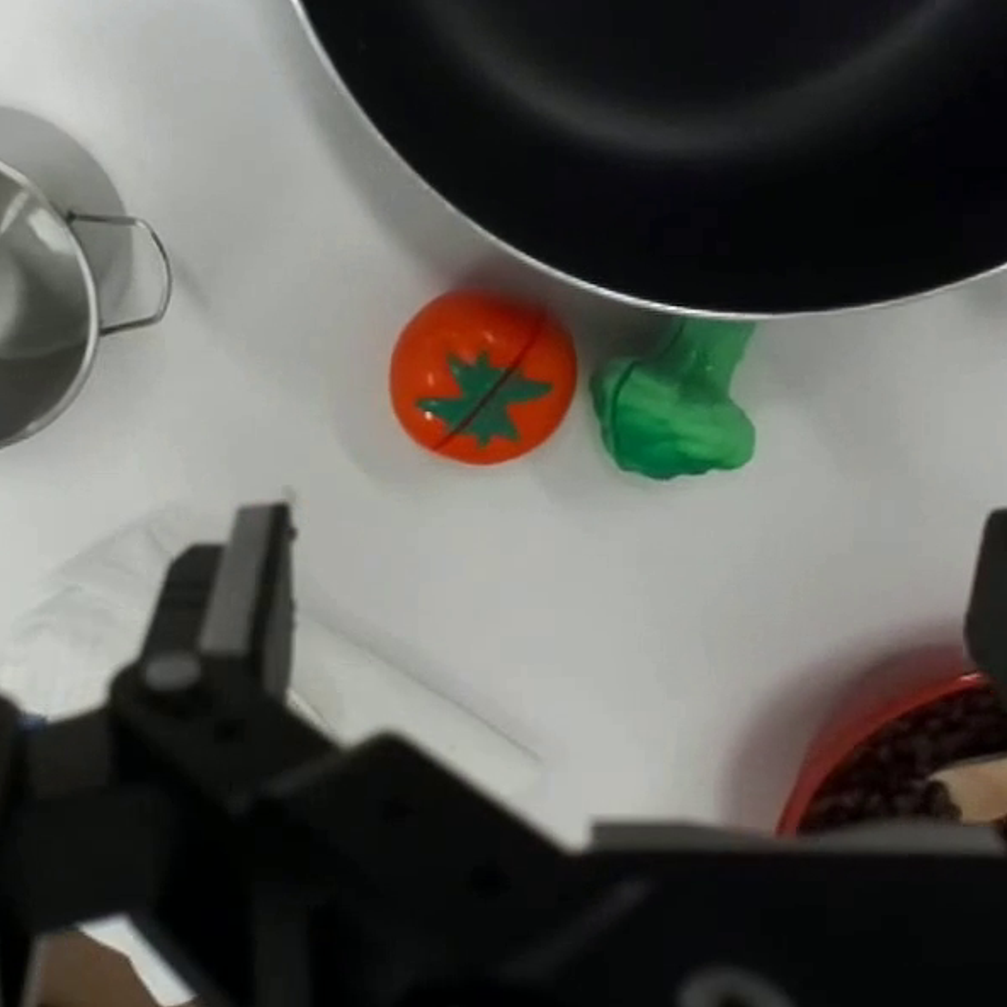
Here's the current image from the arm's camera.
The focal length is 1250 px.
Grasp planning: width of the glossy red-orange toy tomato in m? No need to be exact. 0.06
